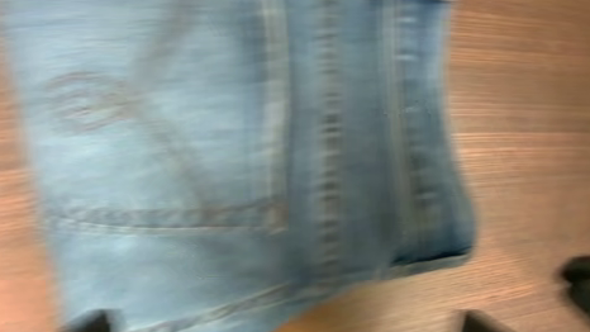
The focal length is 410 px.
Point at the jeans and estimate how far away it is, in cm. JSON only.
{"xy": [228, 77], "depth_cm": 24.4}
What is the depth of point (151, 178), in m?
0.233
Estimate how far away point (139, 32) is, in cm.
22.3
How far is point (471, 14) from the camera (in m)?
0.308
